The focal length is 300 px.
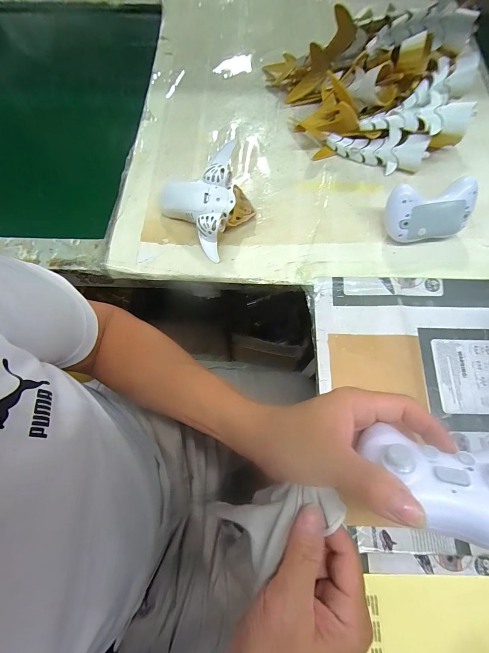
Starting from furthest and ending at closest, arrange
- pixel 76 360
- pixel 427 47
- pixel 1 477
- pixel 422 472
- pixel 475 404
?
pixel 427 47 → pixel 475 404 → pixel 76 360 → pixel 422 472 → pixel 1 477

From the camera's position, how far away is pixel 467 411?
354mm

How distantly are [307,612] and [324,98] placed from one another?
63.7cm

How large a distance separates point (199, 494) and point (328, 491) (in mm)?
287

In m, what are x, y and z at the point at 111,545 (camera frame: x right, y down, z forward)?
(-0.109, 0.180, 0.249)

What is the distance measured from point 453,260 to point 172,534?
0.534 meters

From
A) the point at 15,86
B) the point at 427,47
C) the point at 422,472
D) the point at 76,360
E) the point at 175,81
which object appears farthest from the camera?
the point at 15,86

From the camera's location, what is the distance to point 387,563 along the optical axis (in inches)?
11.94

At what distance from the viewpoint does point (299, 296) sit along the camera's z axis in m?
0.903

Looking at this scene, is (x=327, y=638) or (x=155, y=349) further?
(x=155, y=349)

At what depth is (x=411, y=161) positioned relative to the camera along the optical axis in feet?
1.483

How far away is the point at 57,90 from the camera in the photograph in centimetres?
65.4

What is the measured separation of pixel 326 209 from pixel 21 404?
1.393 ft

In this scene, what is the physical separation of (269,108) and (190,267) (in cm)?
33.1

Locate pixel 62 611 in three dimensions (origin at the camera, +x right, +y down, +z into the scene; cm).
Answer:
(-11.8, 18.5, 19.8)

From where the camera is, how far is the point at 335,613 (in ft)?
0.648

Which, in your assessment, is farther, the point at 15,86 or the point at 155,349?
the point at 15,86

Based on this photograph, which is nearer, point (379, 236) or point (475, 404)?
point (475, 404)

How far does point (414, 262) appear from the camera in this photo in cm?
41.1

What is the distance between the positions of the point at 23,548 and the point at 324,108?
0.642 meters

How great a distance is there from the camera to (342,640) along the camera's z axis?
192 millimetres

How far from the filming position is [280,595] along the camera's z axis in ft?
0.665

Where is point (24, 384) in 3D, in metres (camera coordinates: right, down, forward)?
(-0.148, 0.039, 0.205)
